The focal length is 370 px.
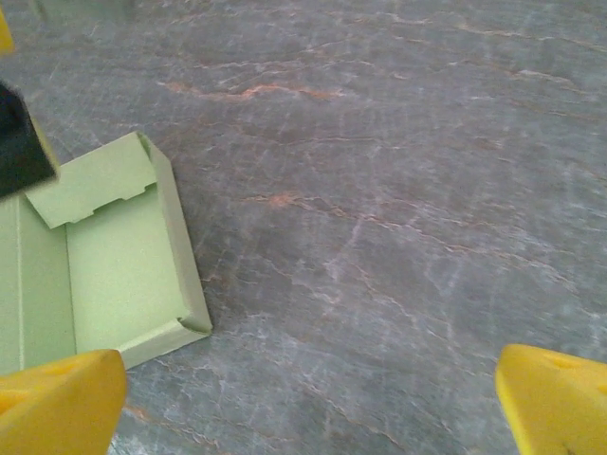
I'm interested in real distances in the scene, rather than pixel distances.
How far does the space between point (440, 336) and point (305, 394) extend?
0.087 meters

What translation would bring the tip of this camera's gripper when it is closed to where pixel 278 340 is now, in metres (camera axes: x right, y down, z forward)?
(-0.019, 0.039, 0.142)

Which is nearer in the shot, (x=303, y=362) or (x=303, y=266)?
(x=303, y=362)

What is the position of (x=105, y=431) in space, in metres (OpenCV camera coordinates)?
(-0.048, 0.049, 0.087)

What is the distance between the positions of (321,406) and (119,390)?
14.9 centimetres

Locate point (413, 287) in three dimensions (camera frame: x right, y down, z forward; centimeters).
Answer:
(6.7, 4.0, 23.2)

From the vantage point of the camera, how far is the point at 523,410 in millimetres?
84

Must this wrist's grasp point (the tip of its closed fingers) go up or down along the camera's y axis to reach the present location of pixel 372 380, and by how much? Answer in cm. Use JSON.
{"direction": "down", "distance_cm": 5.6}

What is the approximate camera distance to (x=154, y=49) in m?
0.372

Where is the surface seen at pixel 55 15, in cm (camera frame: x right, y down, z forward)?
(-29.4, -24.4, 43.0)

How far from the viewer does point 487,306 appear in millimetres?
220

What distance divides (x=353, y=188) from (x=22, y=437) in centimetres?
22.9

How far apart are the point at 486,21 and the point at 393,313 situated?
256 mm

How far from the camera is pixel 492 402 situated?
0.200 meters

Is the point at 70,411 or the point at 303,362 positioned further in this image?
the point at 303,362

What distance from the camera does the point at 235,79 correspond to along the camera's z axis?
333 mm

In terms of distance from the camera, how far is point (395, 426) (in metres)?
0.205

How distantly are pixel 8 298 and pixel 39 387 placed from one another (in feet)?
0.732

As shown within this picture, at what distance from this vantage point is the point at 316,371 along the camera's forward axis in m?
0.224

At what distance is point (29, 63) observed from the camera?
403mm

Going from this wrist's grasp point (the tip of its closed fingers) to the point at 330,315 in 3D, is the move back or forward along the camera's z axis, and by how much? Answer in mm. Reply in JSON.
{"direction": "forward", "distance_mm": 142}

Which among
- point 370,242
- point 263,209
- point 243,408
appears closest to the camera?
point 243,408

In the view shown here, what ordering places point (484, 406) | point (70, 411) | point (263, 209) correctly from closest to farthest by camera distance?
point (70, 411)
point (484, 406)
point (263, 209)

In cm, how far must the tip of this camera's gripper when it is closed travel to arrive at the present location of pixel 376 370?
14.0

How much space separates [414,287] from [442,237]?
3.9 cm

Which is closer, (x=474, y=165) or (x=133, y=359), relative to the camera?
(x=133, y=359)

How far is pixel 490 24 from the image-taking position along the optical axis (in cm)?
30.3
